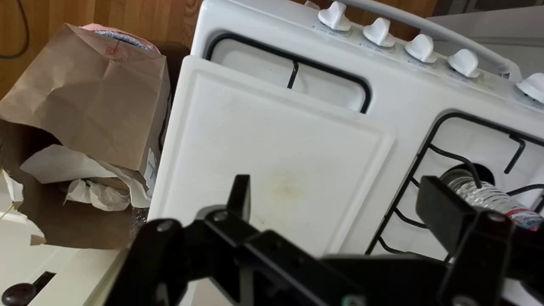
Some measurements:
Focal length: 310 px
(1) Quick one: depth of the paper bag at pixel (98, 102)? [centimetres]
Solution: Roughly 56 cm.
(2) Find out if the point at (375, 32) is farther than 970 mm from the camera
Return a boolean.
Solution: false
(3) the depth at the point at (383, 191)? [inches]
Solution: That's 18 in.
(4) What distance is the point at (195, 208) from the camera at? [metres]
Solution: Maybe 0.44 m.
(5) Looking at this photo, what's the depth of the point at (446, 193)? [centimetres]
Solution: The camera is 14 cm from the point at (446, 193).
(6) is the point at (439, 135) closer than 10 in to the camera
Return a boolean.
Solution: false
